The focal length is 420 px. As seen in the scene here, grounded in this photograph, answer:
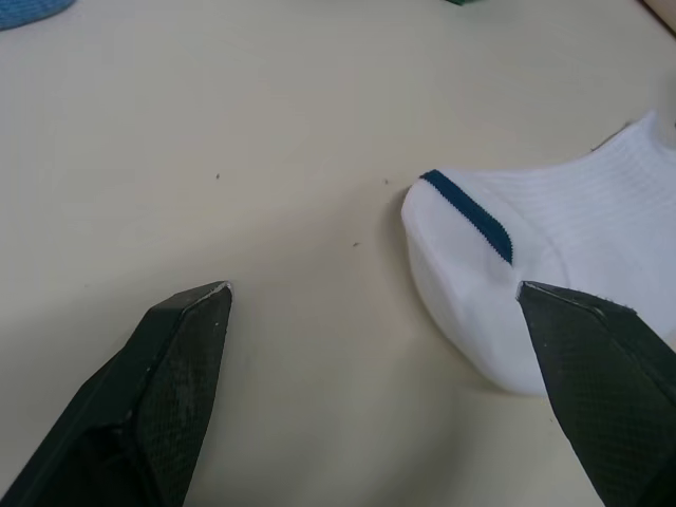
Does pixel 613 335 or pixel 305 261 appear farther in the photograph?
pixel 305 261

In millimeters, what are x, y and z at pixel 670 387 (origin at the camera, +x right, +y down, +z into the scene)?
(47, 19, 58)

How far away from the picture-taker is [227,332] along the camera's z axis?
103 mm

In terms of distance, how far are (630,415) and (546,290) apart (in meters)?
0.032

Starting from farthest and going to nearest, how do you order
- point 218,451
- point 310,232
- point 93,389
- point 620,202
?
point 620,202, point 310,232, point 218,451, point 93,389

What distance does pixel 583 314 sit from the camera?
2.99 inches

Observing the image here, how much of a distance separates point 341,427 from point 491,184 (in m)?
0.102

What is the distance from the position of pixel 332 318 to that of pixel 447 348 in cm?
3.6

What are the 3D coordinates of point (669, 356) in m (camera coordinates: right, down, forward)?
(0.052, 0.016, 0.064)

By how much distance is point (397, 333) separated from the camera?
121 millimetres

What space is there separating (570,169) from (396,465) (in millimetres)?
143

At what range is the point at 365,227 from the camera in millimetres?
134

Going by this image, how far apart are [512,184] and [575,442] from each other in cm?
10.4

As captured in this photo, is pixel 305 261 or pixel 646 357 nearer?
pixel 646 357

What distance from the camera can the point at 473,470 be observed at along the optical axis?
0.357 ft

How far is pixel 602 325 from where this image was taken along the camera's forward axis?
2.79 inches

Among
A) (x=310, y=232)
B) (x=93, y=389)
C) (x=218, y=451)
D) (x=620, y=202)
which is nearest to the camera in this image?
(x=93, y=389)

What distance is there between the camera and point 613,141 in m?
0.196

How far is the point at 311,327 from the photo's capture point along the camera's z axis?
4.40 inches

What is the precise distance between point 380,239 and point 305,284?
0.102 feet

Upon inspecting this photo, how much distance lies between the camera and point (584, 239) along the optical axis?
158 millimetres

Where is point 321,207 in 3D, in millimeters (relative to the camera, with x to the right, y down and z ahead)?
(-5, -14, 131)

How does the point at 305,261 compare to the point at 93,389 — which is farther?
the point at 305,261
